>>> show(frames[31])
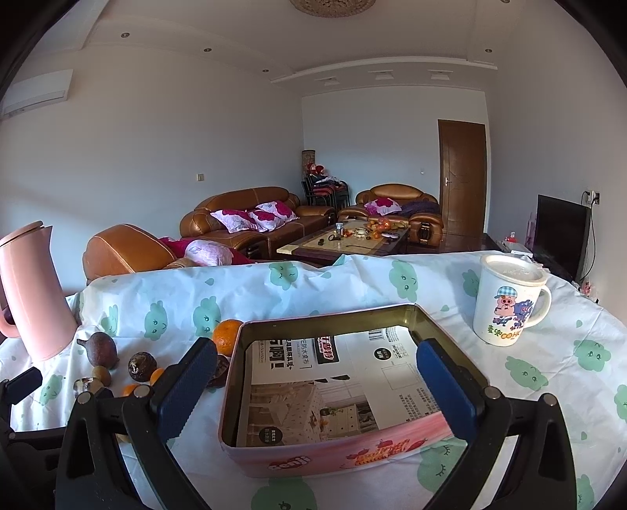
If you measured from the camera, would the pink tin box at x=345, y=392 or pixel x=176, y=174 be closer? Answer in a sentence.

Between the pink tin box at x=345, y=392 and pixel x=176, y=174, the one more in the foreground is the pink tin box at x=345, y=392.

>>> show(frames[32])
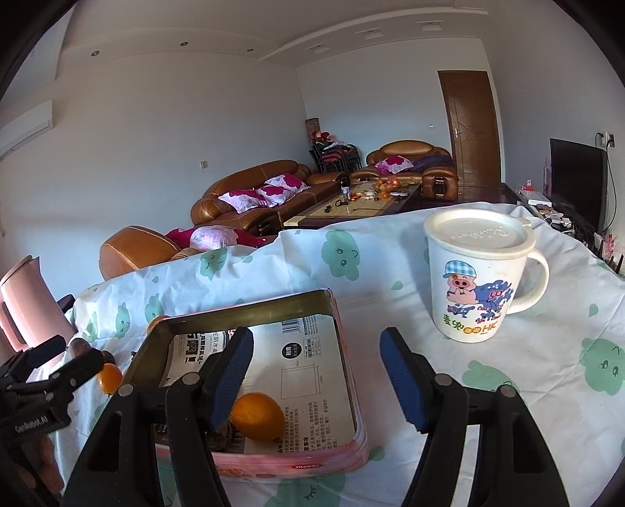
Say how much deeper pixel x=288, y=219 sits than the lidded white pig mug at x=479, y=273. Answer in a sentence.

Seen from the camera, pixel x=288, y=219 lies further off than the lidded white pig mug at x=479, y=273 by about 2.26 meters.

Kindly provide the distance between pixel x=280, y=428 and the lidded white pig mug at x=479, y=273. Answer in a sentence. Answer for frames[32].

Pixel x=280, y=428 and the lidded white pig mug at x=479, y=273 sit about 0.17 meters from each other.

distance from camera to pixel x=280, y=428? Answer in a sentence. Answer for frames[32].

The z-distance from the camera to pixel x=280, y=428 is 0.13 meters.

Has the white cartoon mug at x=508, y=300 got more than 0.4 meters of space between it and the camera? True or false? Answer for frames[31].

False

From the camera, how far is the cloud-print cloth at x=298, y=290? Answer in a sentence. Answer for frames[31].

The cloud-print cloth at x=298, y=290 sits 0.32 meters from the camera.

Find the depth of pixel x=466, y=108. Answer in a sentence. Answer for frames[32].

In camera coordinates, pixel x=466, y=108 has a depth of 2.68 meters.

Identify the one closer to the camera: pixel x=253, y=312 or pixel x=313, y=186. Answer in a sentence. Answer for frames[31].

Between pixel x=253, y=312 and pixel x=313, y=186, the one that comes first in depth is pixel x=253, y=312.

